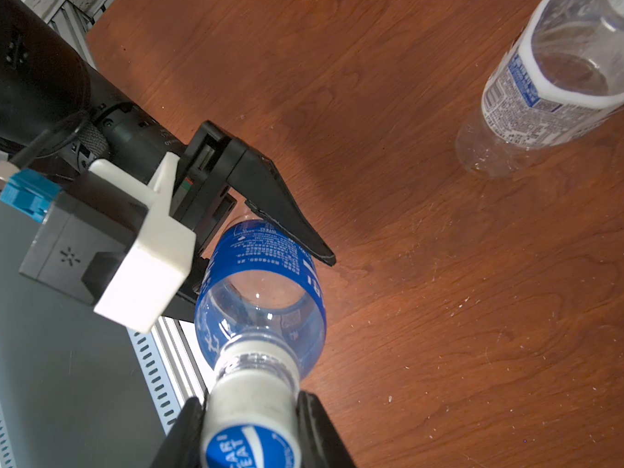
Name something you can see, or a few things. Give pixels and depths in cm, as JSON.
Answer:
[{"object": "white-labelled bottle", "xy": [572, 62], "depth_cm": 17.0}]

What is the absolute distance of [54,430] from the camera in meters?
0.435

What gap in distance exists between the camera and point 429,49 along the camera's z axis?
35.3 centimetres

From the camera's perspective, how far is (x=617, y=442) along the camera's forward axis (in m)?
0.313

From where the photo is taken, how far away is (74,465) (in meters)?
0.425

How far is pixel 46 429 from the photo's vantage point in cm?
43.9

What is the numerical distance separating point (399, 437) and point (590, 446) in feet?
0.497

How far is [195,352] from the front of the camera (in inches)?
15.42

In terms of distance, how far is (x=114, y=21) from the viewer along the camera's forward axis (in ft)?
1.443

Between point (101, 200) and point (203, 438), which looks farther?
point (101, 200)

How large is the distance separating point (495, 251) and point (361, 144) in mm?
163

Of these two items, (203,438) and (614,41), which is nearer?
(203,438)

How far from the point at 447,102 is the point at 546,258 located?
16.4 cm

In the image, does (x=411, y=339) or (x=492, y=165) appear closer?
(x=492, y=165)

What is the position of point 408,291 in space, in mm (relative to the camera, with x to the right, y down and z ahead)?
(95, 56, 346)

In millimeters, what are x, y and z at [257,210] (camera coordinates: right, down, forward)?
(-32, -13, 174)

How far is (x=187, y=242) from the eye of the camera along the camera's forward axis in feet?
0.368

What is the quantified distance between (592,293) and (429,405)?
167 millimetres
